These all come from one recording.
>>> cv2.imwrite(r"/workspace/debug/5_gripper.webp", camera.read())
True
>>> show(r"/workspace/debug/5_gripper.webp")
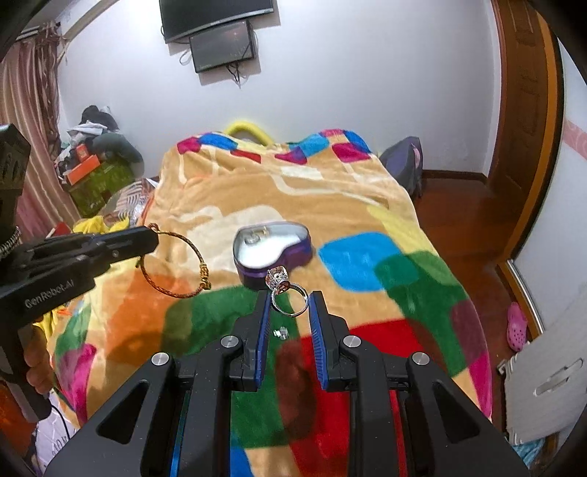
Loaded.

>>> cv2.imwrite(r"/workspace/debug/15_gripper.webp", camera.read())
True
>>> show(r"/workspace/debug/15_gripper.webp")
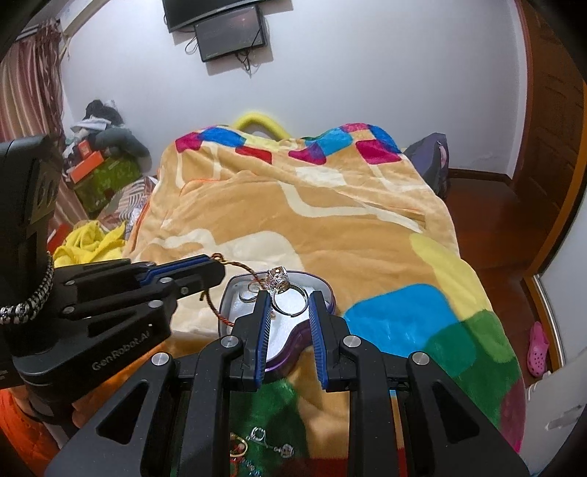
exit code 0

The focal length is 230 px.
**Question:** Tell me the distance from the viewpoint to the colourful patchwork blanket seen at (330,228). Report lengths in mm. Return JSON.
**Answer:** {"value_mm": 275}

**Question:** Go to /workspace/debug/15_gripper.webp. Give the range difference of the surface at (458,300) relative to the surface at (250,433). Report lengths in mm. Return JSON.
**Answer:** {"value_mm": 52}

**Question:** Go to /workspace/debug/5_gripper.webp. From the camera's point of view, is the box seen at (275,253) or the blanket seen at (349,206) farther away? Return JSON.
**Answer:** {"value": "blanket"}

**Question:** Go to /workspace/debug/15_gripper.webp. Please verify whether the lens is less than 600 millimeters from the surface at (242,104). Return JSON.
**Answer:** {"value": false}

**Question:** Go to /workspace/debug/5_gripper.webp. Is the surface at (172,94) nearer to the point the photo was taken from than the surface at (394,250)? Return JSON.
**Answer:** {"value": false}

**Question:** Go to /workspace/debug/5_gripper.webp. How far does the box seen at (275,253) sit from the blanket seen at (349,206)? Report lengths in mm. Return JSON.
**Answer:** {"value_mm": 170}

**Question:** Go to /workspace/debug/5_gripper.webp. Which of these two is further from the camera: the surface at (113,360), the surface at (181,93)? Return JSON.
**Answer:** {"value": "surface at (181,93)"}

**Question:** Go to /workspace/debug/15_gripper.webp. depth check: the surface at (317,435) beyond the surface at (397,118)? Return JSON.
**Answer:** {"value": false}

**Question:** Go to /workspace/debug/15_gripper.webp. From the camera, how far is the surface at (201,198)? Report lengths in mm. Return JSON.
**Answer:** {"value_mm": 349}

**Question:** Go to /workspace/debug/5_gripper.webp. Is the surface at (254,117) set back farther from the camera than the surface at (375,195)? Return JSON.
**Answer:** {"value": true}

